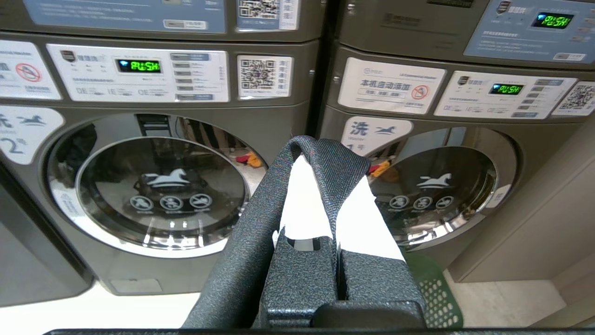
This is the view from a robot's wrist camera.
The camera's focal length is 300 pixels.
**Question:** Checking: how far is the basket at pixel (x=437, y=297) from my camera right now?
**Answer:** Approx. 103.6 cm.

**Question:** What distance separates the spot at pixel (x=135, y=62) from the camera?
**Answer:** Approx. 51.3 cm.

**Question:** Looking at this photo, would you say the spot at pixel (x=189, y=104) is nearer to the camera than the spot at pixel (x=279, y=17)? Answer yes or no.
**Answer:** No.

**Question:** How much extra depth does the spot at pixel (x=562, y=54) have over the spot at pixel (x=203, y=29)?
**Answer:** Approx. 8.0 cm.

**Question:** For this image, determine the depth of the spot at pixel (x=174, y=98).
**Answer:** Approx. 57.2 cm.

**Question:** So how far is the spot at pixel (x=135, y=62) from the basket at pixel (x=437, y=297)?
**Answer:** Approx. 111.0 cm.

**Question:** Find the depth of the spot at pixel (x=94, y=77).
**Answer:** Approx. 52.1 cm.

